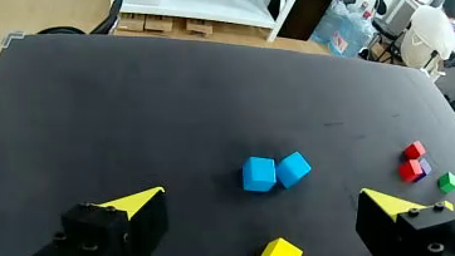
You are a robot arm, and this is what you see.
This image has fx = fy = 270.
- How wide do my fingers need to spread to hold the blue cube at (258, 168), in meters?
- approx. 0.037 m
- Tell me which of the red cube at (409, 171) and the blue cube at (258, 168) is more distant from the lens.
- the red cube
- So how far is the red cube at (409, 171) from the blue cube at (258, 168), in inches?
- approx. 11.7 in
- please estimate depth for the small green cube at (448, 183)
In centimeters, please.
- approx. 42.8 cm
